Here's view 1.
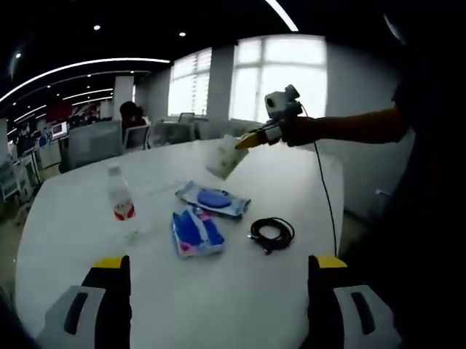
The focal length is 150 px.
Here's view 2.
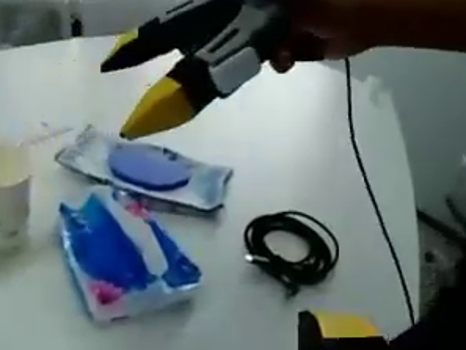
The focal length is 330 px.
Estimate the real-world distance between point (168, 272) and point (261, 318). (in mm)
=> 96 millimeters
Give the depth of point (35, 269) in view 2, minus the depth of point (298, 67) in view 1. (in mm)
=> -1353 millimeters
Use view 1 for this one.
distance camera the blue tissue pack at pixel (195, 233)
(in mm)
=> 325 millimeters
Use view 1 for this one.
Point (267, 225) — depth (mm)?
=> 386 millimeters
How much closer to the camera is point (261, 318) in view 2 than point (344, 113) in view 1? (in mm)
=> 1121 millimeters
